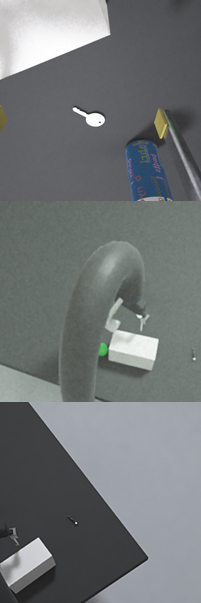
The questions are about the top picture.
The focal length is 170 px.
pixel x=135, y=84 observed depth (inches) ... 8.4
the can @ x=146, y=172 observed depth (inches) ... 9.1
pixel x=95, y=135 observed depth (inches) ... 10.8
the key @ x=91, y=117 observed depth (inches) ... 9.6
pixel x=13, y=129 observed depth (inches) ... 10.5
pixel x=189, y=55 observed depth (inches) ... 7.4
